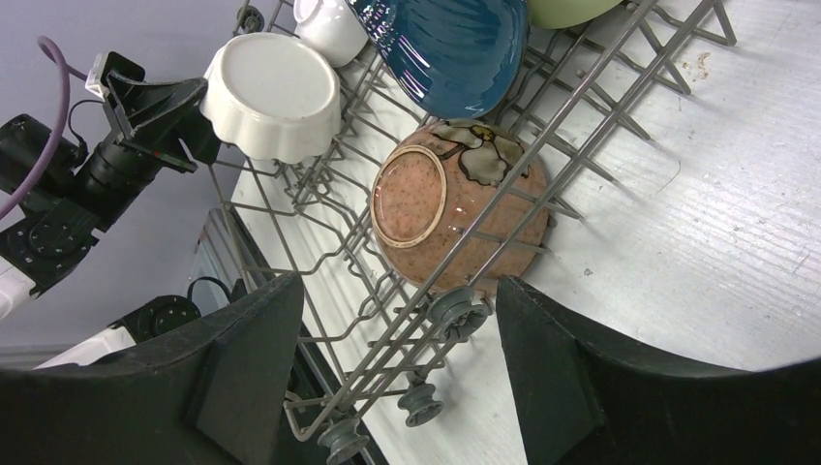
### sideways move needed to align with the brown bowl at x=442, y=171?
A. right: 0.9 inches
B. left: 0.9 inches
A

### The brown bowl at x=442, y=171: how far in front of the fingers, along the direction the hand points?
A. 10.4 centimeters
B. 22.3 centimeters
A

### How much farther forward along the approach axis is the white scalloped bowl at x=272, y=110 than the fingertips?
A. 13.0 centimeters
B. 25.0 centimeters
B

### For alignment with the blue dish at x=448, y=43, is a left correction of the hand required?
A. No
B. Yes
A

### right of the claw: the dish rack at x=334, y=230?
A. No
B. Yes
A

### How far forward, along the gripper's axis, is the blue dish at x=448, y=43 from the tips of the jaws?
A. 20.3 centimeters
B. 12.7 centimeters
A

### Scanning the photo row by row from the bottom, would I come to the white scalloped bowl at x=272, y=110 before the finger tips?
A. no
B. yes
A

